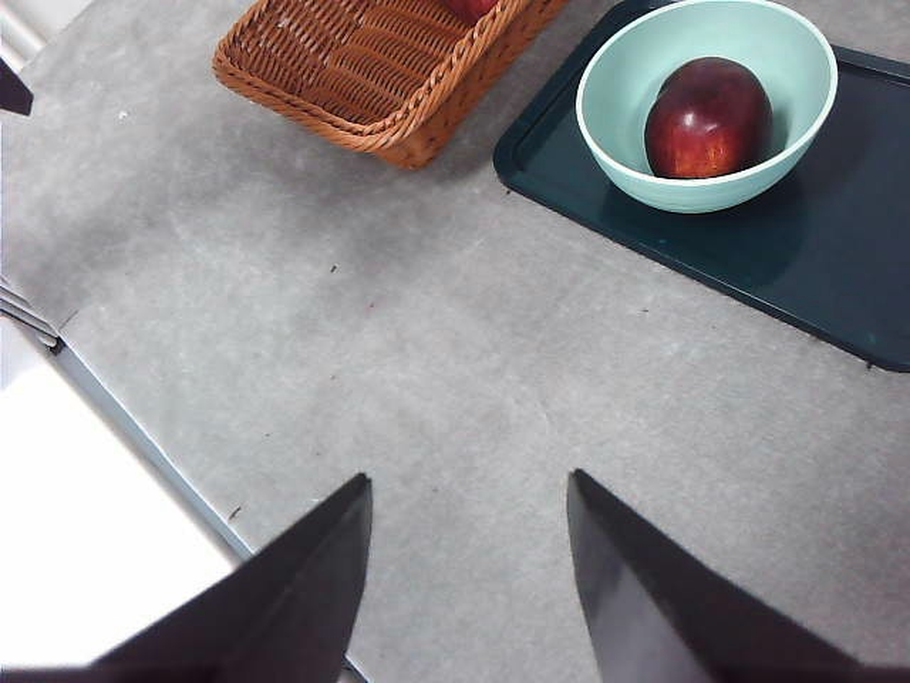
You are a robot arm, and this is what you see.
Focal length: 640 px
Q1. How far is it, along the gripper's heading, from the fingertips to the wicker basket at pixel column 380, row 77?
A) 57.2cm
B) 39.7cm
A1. B)

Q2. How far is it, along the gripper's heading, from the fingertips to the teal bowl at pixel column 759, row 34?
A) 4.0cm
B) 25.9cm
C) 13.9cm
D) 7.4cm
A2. B)

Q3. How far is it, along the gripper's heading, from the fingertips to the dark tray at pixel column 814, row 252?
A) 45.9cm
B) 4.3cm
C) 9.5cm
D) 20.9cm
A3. D)

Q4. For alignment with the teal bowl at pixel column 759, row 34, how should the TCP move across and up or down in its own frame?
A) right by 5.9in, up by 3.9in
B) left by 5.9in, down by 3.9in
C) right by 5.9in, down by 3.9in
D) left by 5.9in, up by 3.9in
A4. A)

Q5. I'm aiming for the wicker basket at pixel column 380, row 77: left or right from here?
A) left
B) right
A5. A)

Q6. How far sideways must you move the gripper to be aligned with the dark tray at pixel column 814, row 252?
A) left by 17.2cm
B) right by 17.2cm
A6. B)

